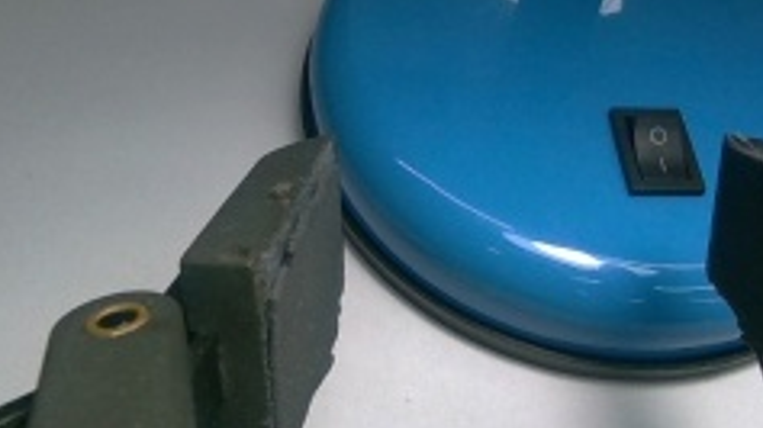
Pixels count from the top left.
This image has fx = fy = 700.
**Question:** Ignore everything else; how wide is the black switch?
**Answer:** 1.5 centimeters

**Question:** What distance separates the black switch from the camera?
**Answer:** 13.5 centimeters

